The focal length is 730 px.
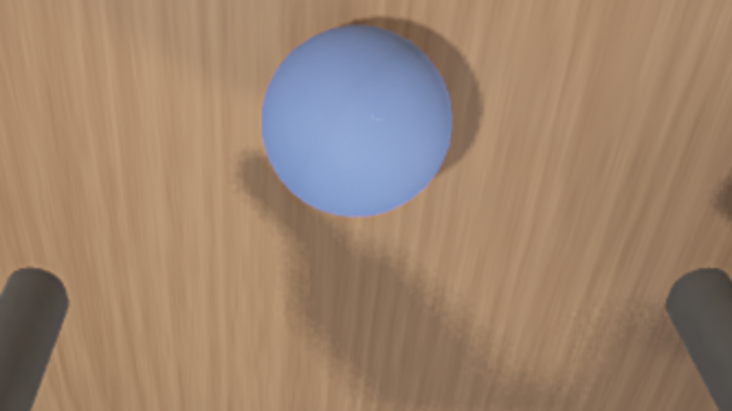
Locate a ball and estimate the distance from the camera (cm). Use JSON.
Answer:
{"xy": [357, 121], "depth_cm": 15.8}

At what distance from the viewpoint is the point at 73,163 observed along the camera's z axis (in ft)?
0.740

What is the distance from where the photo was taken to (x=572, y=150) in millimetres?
206

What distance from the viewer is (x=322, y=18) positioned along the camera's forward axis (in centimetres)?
19.1

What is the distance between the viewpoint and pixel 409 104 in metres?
0.161

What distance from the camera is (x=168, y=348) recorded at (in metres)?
0.269
